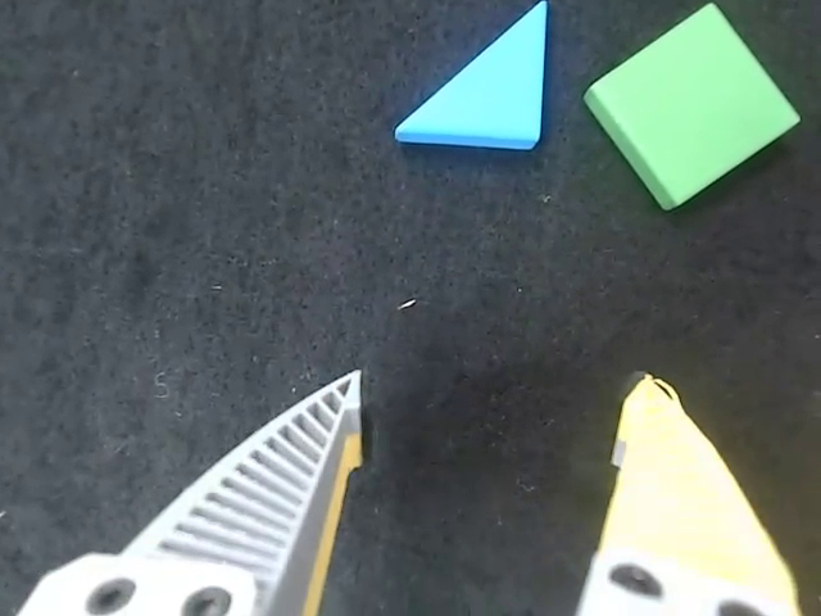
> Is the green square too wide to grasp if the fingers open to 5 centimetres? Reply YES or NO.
NO
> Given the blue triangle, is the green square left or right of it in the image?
right
